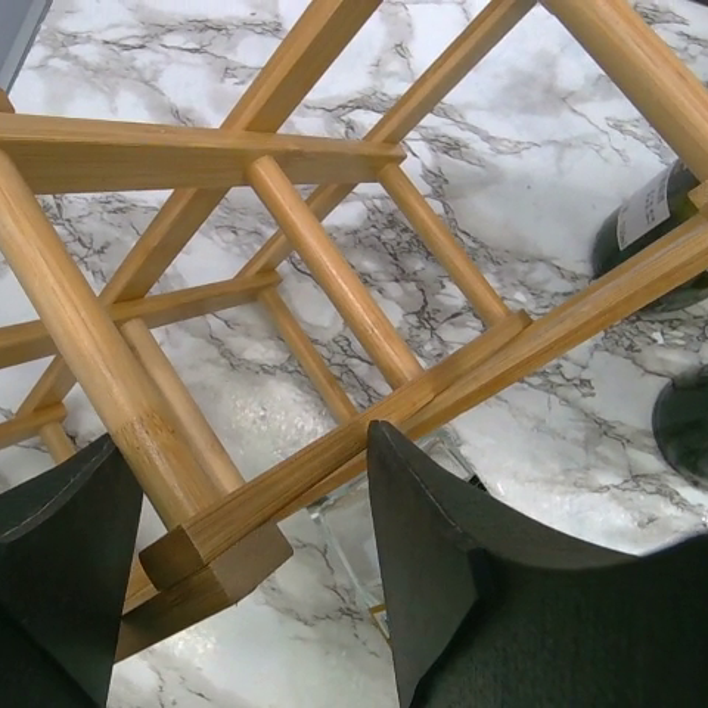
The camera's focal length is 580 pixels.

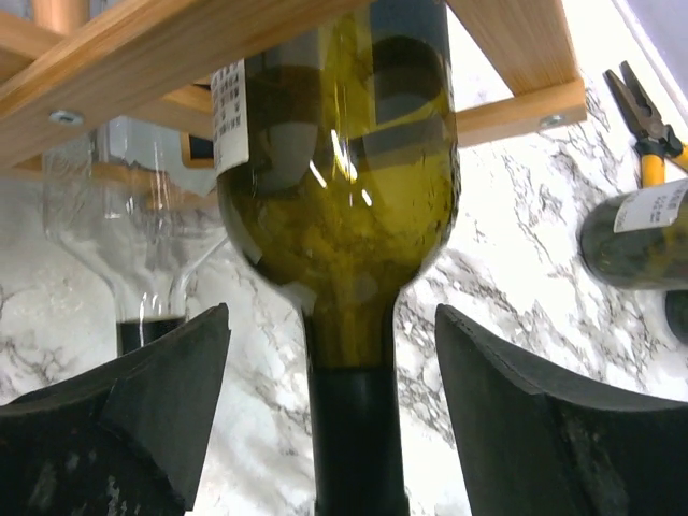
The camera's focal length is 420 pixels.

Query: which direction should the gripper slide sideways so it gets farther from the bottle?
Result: left
